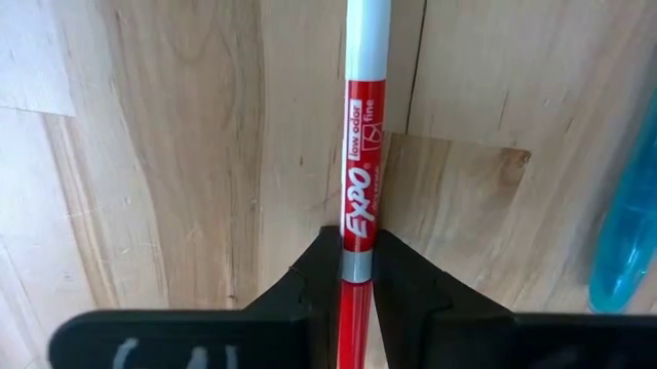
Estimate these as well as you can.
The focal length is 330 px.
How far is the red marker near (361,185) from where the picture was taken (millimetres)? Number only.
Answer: 83
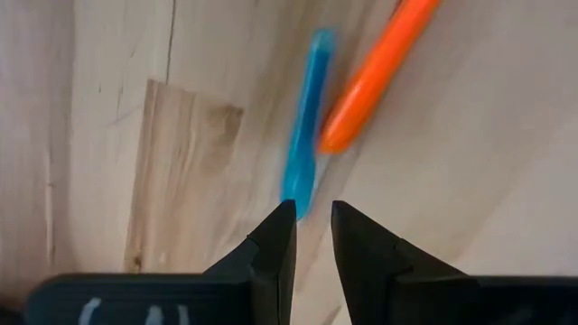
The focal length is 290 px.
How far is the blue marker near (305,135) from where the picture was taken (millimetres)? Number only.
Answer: 131
